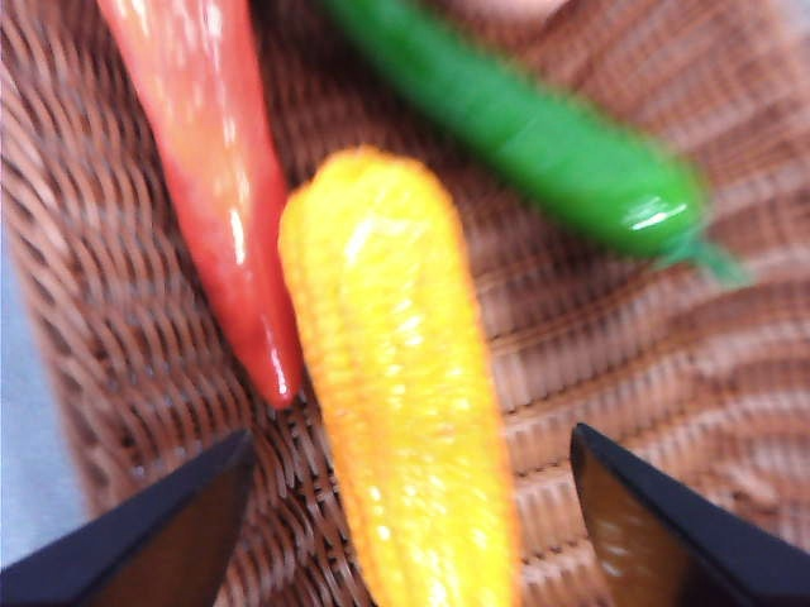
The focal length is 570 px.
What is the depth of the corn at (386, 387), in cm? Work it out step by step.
Physical size ~ 4.5 cm
Opposite edges: (319, 402), (490, 365)
Size in the image = sqrt((490 - 319)**2 + (402 - 365)**2) = 175 px
Depth = focal length * physical size / size in the image = 570 * 4.5 / 175 = 14.7 cm
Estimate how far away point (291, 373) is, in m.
0.168
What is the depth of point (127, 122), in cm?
16.4
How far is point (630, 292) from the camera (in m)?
0.188
